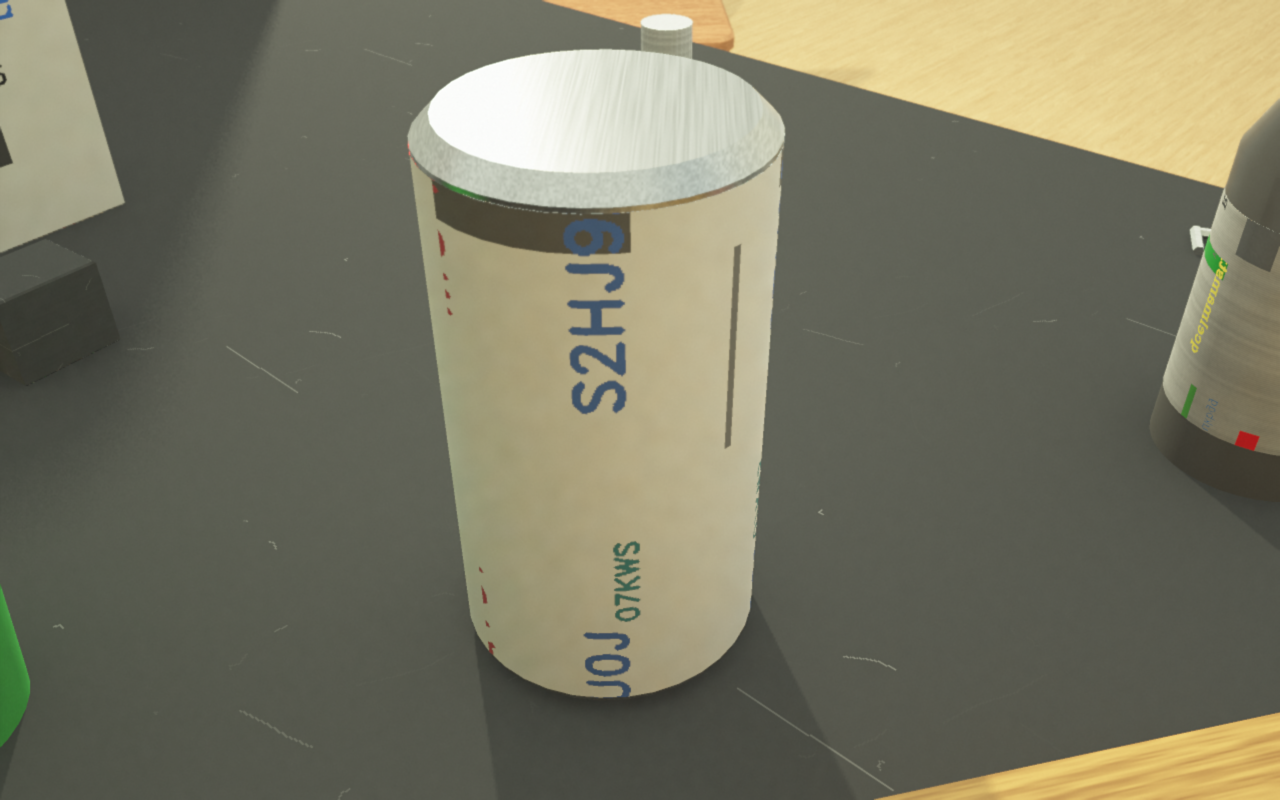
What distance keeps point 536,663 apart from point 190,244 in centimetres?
25.7

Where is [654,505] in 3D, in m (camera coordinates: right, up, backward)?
(0.003, -0.020, -0.207)

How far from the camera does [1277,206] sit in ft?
0.849

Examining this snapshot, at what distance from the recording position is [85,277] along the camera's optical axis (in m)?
0.344

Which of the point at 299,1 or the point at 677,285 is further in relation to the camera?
the point at 299,1

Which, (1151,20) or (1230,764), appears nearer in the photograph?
(1230,764)

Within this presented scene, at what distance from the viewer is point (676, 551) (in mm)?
216

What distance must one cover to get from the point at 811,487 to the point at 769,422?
3.0 centimetres

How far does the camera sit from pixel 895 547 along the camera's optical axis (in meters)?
0.281

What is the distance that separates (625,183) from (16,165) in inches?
12.81

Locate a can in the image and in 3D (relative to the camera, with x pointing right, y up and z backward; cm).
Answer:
(602, 355), at (-0.6, 0.7, -18.6)

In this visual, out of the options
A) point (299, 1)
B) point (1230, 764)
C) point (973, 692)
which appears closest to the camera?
point (1230, 764)

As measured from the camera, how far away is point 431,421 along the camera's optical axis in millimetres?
325

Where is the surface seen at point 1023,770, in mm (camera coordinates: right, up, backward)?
(57, -55, -167)

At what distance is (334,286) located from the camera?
1.278 feet

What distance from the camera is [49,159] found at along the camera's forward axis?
0.413 meters

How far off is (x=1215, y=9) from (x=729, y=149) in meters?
3.986

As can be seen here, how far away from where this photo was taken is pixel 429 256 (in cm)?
19.5
